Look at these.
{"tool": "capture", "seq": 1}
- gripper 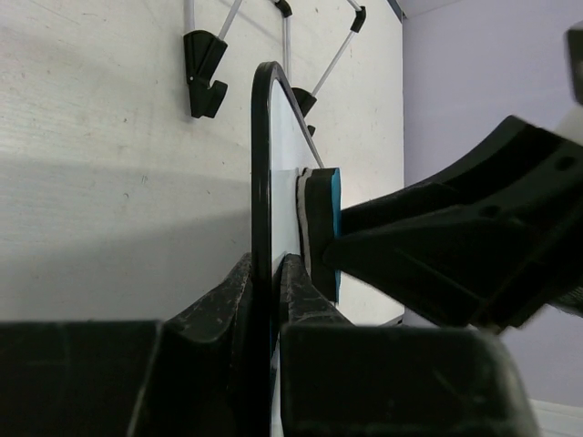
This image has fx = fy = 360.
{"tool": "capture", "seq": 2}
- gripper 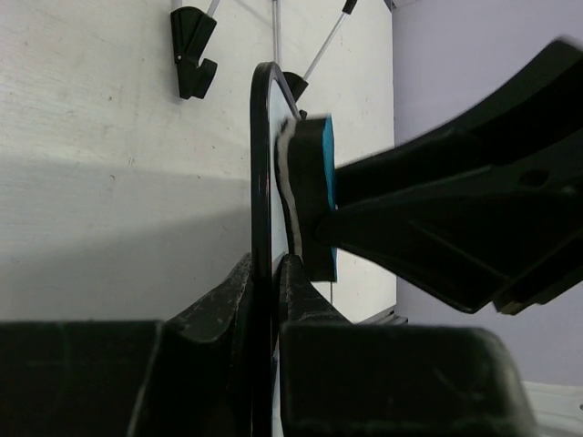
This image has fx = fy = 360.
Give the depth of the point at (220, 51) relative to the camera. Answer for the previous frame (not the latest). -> around 0.293 m
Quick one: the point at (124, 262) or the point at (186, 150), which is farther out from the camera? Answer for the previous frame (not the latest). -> the point at (186, 150)
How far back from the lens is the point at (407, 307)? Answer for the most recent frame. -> around 0.834 m
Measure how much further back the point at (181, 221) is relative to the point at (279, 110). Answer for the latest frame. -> around 0.166 m
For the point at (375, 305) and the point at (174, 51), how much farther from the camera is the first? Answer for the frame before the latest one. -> around 0.356 m
